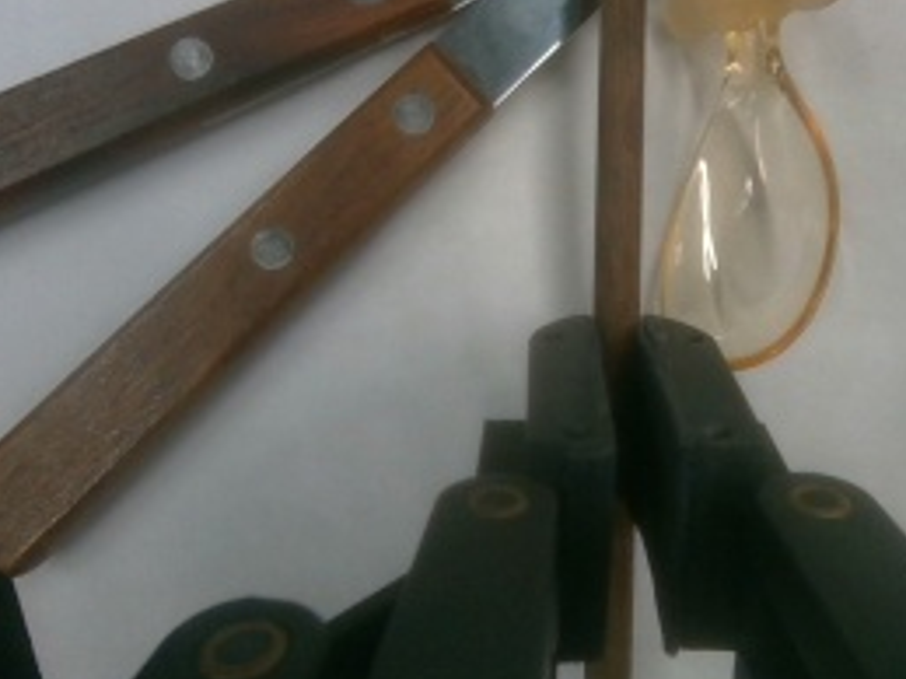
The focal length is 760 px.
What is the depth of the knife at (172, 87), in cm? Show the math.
Actual span ≈ 1.3 cm
Edge pixels: (150, 33), (187, 124)
Apparent span = sqrt((187 - 150)^2 + (124 - 33)^2) = 98 px
Depth = focal length * actual span / apparent span = 760 * 1.3 / 98 = 10.1 cm
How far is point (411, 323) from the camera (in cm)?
11.9
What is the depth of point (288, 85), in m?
0.110
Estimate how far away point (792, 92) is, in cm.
12.1
